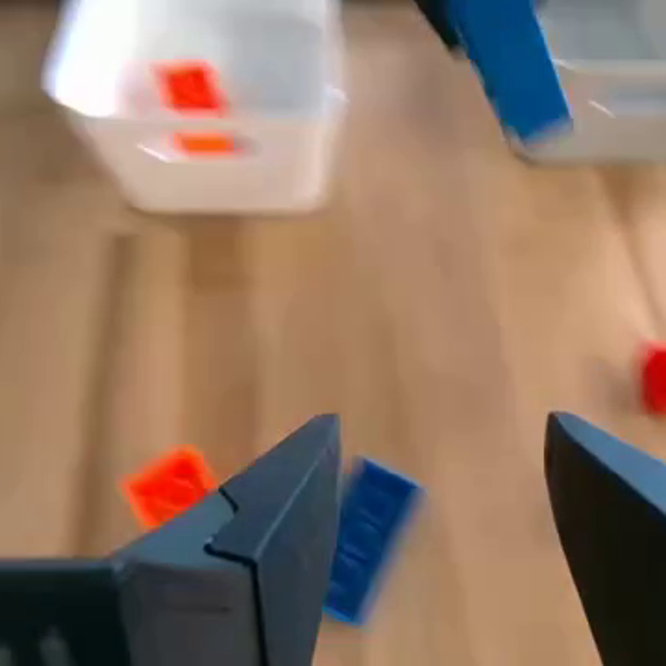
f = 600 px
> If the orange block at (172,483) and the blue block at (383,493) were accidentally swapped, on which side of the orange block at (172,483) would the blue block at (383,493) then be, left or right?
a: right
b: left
b
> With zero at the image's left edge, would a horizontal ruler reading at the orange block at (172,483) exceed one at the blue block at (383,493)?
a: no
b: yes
a
